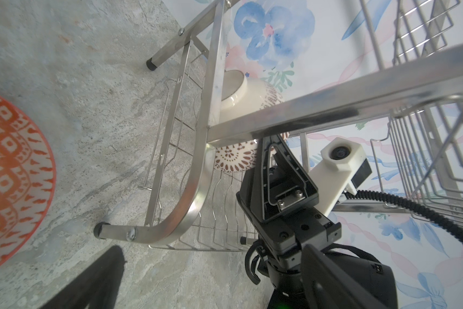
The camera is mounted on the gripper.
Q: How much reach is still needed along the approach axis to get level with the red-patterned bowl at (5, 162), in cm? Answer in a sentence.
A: The approach-axis offset between the TCP and the red-patterned bowl at (5, 162) is 6.3 centimeters.
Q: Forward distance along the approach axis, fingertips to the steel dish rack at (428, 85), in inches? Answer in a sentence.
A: The approach depth from the fingertips to the steel dish rack at (428, 85) is about 0.8 inches.
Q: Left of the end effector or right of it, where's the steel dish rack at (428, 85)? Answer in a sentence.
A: To bring the tool in line with the steel dish rack at (428, 85), nudge it right.
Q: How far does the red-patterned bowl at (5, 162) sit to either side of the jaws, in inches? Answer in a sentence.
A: I need to move sideways to line up with the red-patterned bowl at (5, 162), and the move is 6.3 inches left.
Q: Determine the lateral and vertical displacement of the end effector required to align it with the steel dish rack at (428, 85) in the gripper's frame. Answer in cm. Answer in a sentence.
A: The alignment correction needed for the steel dish rack at (428, 85) in the end effector's frame is 9.5 centimeters right and 7.5 centimeters up.
